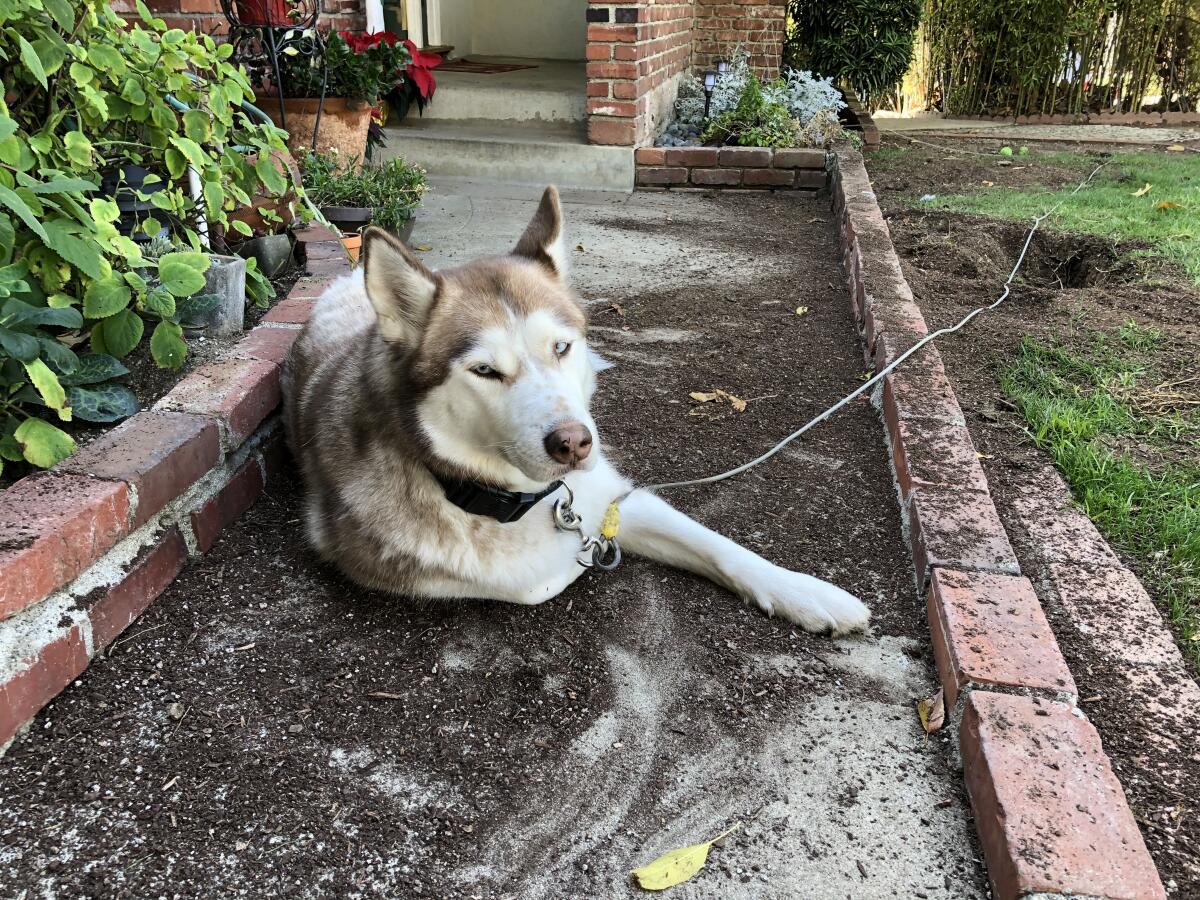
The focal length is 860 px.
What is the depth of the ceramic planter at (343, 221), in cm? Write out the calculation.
Edges: (321, 212), (372, 214)
Physical size: about 25.5 cm
Apparent size = sqrt((372 - 321)^2 + (214 - 212)^2) = 51 px
Distance = focal length * physical size / apparent size = 860 * 25.5 / 51 = 430.0 cm
